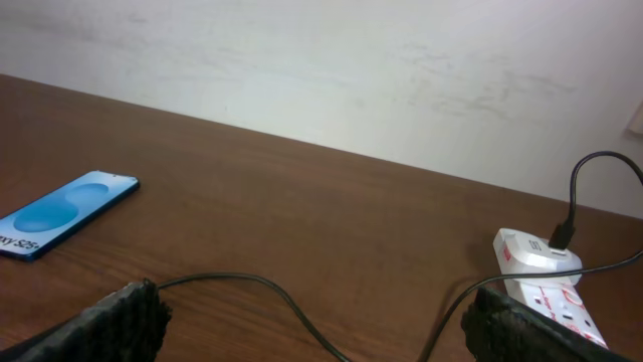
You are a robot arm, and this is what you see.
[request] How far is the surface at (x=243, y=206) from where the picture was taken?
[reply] 43.3 centimeters
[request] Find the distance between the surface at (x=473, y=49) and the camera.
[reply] 51.4 centimeters
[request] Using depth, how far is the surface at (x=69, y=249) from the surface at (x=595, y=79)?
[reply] 72.7 centimeters
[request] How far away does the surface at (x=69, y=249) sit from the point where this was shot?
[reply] 32.5 centimeters
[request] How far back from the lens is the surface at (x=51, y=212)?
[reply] 35.7 centimeters
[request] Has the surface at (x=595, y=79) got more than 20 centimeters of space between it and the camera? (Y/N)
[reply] Y
